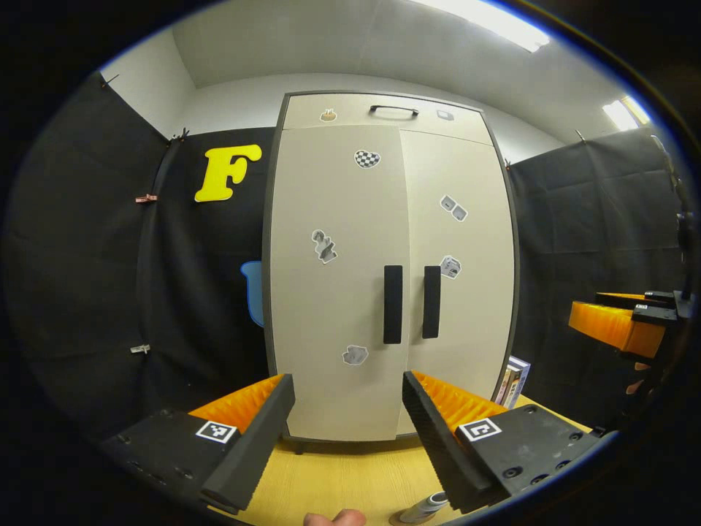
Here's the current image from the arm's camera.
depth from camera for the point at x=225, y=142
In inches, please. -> 35.0 inches
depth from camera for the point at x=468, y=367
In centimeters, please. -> 39.0 centimeters
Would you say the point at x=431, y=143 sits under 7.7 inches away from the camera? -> no
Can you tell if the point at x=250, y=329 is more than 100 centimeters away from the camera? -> no
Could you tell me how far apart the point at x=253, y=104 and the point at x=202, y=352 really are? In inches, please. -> 58.0 inches
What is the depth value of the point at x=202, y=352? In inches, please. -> 29.9 inches
